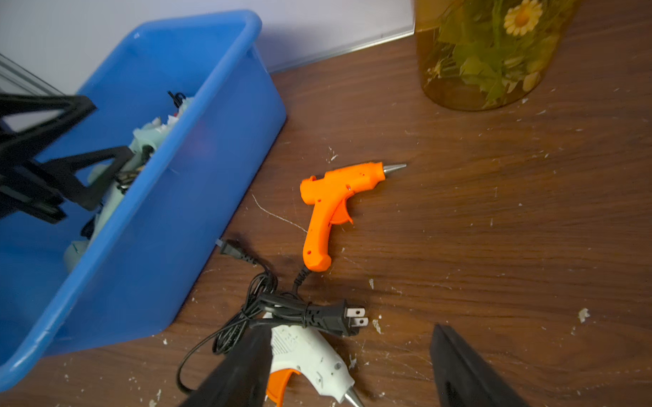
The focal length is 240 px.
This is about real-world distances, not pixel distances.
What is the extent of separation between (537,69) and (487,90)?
0.155ft

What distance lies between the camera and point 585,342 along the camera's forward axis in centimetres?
16.2

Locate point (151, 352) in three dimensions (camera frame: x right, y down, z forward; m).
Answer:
(-0.217, 0.174, 0.314)

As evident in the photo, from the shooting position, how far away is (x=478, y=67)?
8.97 inches

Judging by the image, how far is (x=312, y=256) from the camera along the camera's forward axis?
24.8cm

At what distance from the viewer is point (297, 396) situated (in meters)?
0.227

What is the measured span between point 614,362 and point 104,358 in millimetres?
540

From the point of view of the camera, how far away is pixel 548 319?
175 millimetres

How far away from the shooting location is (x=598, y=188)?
196 millimetres

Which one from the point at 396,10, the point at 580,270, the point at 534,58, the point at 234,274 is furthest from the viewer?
the point at 396,10

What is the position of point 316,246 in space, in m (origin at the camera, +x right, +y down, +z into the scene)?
(-0.008, 0.042, 0.252)

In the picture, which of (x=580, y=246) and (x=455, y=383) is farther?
(x=580, y=246)

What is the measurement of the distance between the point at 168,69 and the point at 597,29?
0.631 m

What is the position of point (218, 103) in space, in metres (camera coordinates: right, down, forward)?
(-0.115, -0.102, 0.270)

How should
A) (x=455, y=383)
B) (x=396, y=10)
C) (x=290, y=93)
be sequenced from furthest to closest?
(x=290, y=93) > (x=396, y=10) > (x=455, y=383)

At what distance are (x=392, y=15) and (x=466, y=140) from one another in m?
0.224

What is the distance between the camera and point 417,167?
0.272 m

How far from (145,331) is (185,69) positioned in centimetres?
38.3

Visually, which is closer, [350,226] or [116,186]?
[350,226]

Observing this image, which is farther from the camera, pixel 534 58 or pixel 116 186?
pixel 116 186

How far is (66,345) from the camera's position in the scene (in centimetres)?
22.4

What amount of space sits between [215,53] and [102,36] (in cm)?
28.1

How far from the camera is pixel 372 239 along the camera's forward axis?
25.7cm
